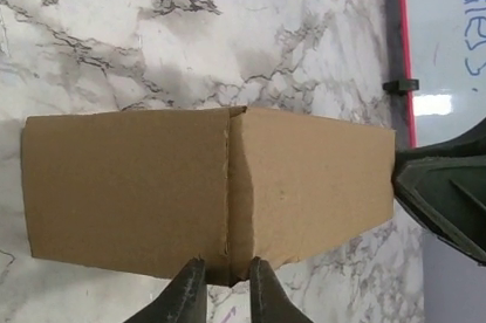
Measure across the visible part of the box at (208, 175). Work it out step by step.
Real span ~ 5.0 cm
Opposite edges: (206, 111), (213, 284)
Span in the image = sqrt((213 - 206)**2 + (284 - 111)**2) = 173 px
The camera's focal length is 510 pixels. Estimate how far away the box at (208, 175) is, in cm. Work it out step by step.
Distance from the camera = focal length * real span / span in the image = 510 * 5.0 / 173 = 14.7 cm
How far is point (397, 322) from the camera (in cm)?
66.3
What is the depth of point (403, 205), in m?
0.320
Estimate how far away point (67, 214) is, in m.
0.178
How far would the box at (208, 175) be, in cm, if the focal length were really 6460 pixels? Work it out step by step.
Distance from the camera = focal length * real span / span in the image = 6460 * 5.0 / 173 = 186.7 cm
